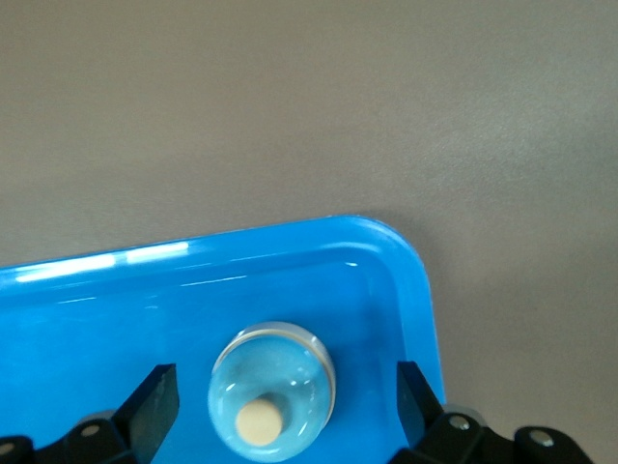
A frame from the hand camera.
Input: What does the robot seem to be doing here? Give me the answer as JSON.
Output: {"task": "appears to be positioning the gripper around a clear round object, perhaps to pick it up or put it down"}
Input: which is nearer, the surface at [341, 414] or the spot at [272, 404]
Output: spot at [272, 404]
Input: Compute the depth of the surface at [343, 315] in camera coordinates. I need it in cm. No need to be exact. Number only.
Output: 20
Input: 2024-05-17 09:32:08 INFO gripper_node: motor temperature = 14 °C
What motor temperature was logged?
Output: 14 °C
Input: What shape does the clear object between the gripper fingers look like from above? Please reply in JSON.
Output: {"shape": "round"}
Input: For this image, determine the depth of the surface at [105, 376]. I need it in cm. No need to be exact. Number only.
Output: 21
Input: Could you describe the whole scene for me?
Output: Two black gripper fingers reach in from the bottom of the view, on either side of a clear, round object with a cream-coloured disc-like part. The object is over a shiny bright blue tray with rounded corners. The tray rests on a plain grey-beige surface.
